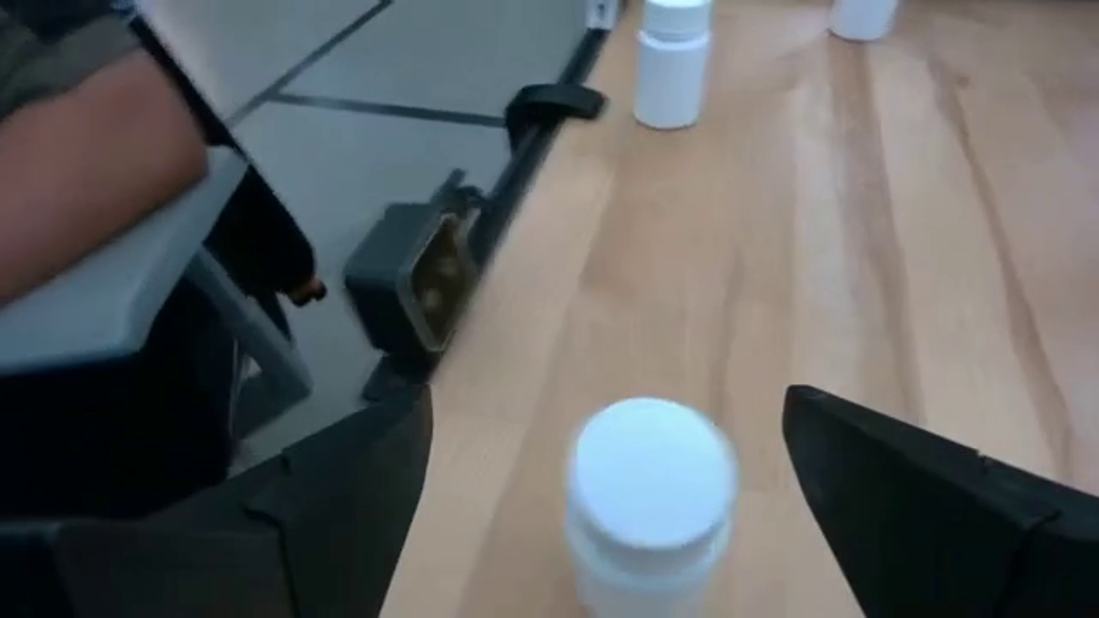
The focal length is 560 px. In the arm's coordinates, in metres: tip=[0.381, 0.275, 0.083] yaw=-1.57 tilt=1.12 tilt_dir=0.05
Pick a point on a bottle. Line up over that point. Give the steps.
Bottle: at (673, 36)
Going straight down, the gripper lands at: (607, 455)
Offset right in the picture ≈ 0.053 m
Offset up in the picture ≈ 0.250 m
Picture right, in the arm's axes = (cos(yaw), sin(yaw)) = (cos(-1.57), sin(-1.57)) = (0.001, -1.000)
Picture up, in the arm's axes = (-sin(yaw), cos(yaw)) = (1.000, 0.001)
Move = offset right × picture right + offset up × picture up = 0.053 × (0.001, -1.000) + 0.250 × (1.000, 0.001) = (0.250, -0.053) m
Goal = tip + move = (0.381, 0.275) + (0.250, -0.053) = (0.631, 0.222) m
Distance to move = √(0.250² + (-0.053)²) = 0.256 m
Lined up before the move (within 0.02 m)? 0.256 ≥ 0.02, so no
